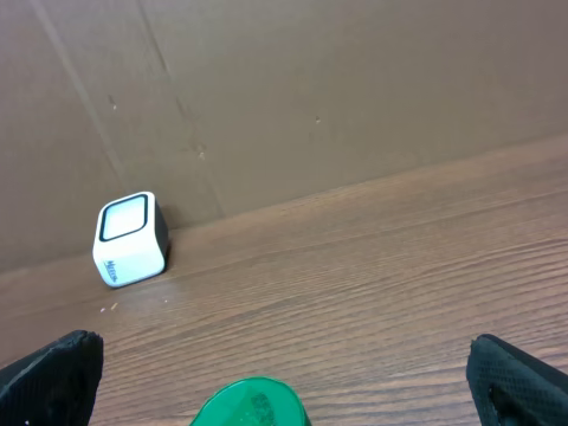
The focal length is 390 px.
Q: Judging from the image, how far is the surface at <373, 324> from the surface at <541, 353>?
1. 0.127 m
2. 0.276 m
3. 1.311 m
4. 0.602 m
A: 1. 0.127 m
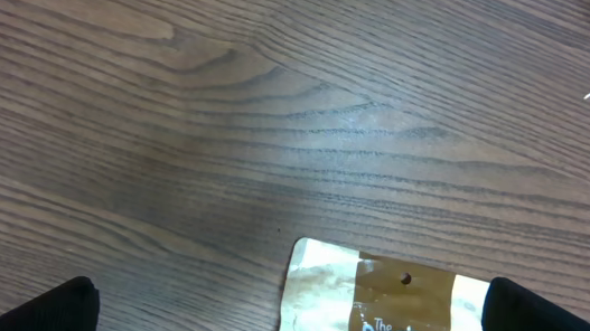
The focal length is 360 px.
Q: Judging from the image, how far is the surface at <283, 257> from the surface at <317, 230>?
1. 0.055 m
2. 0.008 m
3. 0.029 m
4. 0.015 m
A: 3. 0.029 m
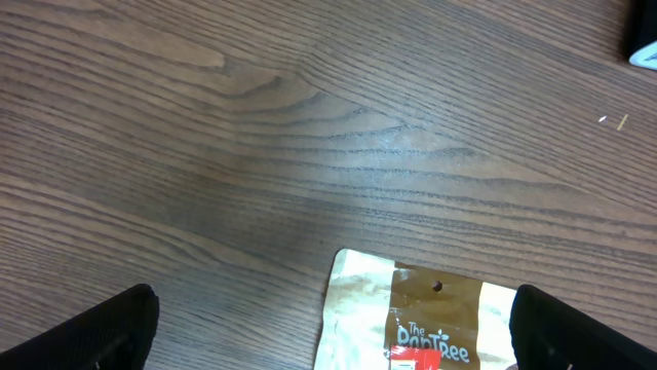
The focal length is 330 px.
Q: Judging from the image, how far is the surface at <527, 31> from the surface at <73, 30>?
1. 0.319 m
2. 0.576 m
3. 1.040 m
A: 1. 0.319 m
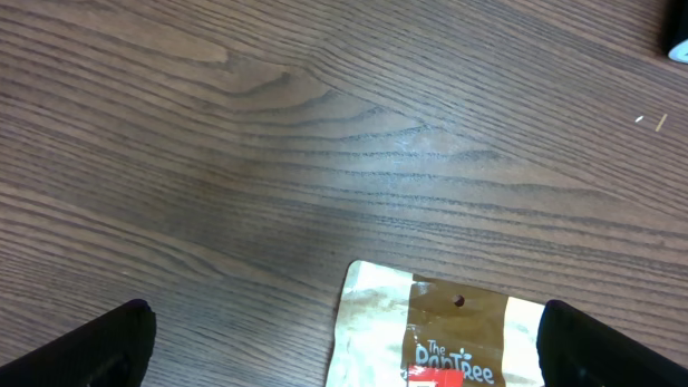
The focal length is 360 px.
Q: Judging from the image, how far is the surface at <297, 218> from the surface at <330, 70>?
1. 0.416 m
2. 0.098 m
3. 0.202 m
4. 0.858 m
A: 2. 0.098 m
